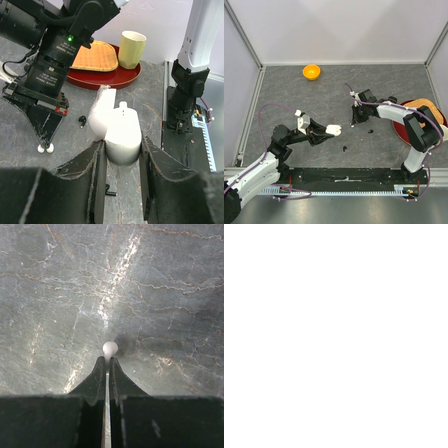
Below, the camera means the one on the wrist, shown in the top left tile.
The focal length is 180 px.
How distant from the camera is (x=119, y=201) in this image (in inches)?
12.55

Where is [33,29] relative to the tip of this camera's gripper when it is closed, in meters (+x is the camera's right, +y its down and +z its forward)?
(-0.118, -0.131, 0.108)

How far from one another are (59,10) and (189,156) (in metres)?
0.385

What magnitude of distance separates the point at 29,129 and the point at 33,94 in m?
0.148

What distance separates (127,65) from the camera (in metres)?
0.641

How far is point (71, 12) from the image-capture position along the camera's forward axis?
0.260m

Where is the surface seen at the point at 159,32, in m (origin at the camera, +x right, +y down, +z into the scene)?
(0.183, -0.311, 0.699)

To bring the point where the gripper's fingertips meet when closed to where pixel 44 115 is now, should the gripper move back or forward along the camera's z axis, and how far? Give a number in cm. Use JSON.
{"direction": "forward", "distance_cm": 16.5}

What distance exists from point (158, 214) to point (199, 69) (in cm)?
41.6

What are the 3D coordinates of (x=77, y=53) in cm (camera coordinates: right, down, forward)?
(-5.5, -9.5, 29.8)

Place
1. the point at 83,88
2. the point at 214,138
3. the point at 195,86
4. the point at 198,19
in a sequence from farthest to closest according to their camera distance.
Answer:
the point at 83,88 > the point at 214,138 > the point at 195,86 > the point at 198,19

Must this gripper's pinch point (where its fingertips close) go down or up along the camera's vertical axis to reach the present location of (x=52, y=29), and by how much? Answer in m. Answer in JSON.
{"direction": "up", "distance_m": 0.139}

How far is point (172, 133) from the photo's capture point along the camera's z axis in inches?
17.93

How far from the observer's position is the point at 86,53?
0.671 metres

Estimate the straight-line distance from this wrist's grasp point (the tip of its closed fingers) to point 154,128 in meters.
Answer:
0.331

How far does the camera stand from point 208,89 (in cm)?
64.6

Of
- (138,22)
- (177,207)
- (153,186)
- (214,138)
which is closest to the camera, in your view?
(177,207)

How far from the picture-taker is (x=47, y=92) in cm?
30.3

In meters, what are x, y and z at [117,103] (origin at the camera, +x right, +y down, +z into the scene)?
(0.017, -0.023, 0.514)

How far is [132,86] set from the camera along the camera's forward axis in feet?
1.927

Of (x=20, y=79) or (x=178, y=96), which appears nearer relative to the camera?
(x=20, y=79)

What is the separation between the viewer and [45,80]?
0.293 metres

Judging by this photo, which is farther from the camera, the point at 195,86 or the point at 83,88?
the point at 83,88

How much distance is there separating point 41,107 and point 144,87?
1.228 feet

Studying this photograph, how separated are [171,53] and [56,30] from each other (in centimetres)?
58.9

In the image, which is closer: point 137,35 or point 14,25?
point 14,25

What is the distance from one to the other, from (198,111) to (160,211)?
0.540 m
